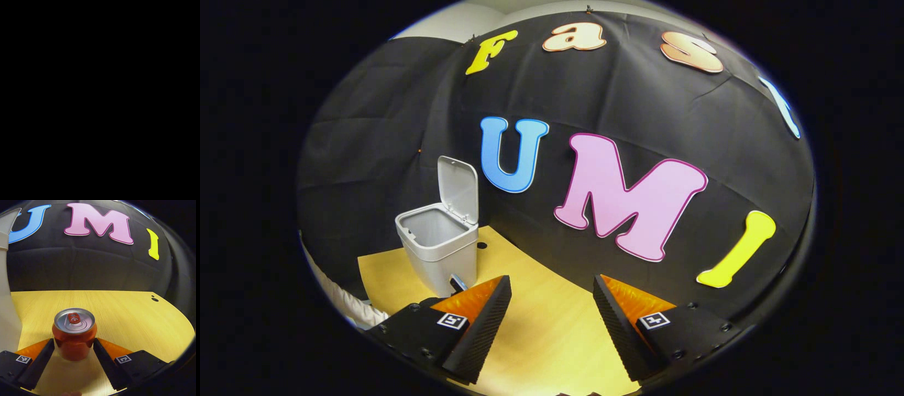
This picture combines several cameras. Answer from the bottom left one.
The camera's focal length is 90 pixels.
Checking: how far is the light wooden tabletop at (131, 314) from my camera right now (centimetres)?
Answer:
Approximately 34.8 cm.
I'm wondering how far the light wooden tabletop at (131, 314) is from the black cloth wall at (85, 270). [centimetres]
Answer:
My estimate is 31.8 cm.
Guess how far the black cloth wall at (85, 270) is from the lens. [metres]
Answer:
Looks like 0.423 m.
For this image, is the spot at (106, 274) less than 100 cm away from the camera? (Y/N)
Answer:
Y
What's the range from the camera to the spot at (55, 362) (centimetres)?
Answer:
The camera is 12.4 cm from the spot at (55, 362).
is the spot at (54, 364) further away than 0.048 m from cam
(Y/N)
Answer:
Y
